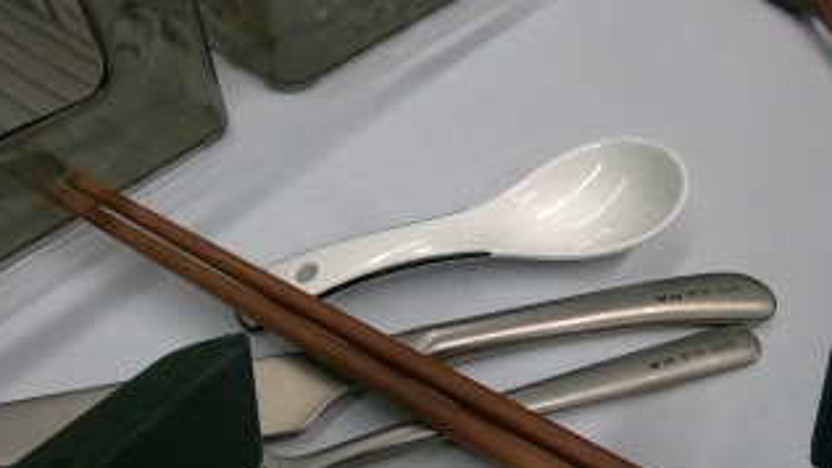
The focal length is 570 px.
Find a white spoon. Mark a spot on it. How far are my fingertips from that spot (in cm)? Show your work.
Where the fingertips would meet: at (533, 353), depth ≈ 11.4 cm
White spoon: at (601, 195), depth ≈ 17.6 cm
Ahead = object depth - fingertip depth = 17.6 - 11.4 = 6.2 cm
Right of the fingertips ≈ 2.6 cm
Down from the fingertips ≈ -4.4 cm
Total distance = sqrt(ahead^2 + right^2 + down^2) = sqrt(6.2^2 + 2.6^2 + (-4.4)^2) = 8.0 cm
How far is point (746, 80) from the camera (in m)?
0.26
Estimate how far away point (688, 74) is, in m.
0.25
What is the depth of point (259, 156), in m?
0.19
